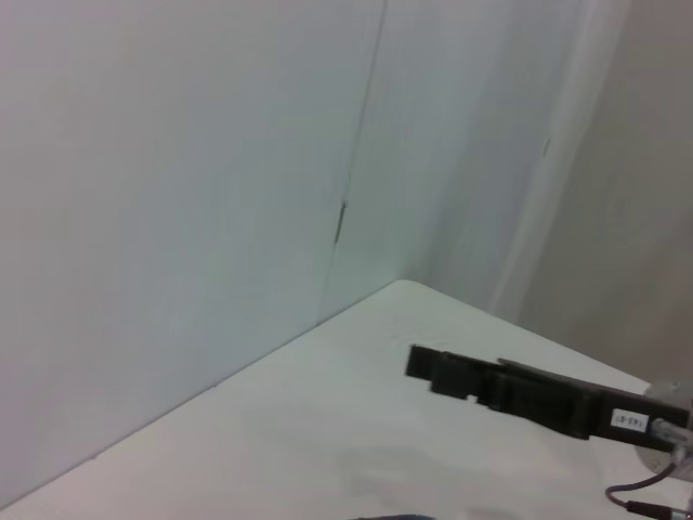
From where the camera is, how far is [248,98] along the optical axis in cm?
46.7

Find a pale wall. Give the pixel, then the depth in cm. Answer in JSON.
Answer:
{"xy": [216, 164], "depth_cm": 46.5}

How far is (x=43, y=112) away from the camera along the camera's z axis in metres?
0.339

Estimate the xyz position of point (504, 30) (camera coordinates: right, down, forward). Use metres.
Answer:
(0.201, -0.285, 0.815)

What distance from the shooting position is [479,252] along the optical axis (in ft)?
3.714

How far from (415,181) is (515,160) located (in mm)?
375

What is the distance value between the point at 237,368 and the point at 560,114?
84.5cm

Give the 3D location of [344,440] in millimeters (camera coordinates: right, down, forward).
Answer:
(4, 152, 567)

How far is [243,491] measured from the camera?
491mm

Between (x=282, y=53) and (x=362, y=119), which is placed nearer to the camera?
(x=282, y=53)

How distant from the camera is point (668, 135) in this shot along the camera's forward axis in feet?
4.386

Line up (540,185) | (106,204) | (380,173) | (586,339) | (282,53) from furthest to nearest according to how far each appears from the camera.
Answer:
1. (586,339)
2. (540,185)
3. (380,173)
4. (282,53)
5. (106,204)

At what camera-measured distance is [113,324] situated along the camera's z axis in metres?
0.446

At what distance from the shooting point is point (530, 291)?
5.089 ft

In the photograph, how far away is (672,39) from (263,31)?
1131mm

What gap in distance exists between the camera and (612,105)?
1372 millimetres

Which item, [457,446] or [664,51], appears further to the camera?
[664,51]

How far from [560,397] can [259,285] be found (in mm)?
281
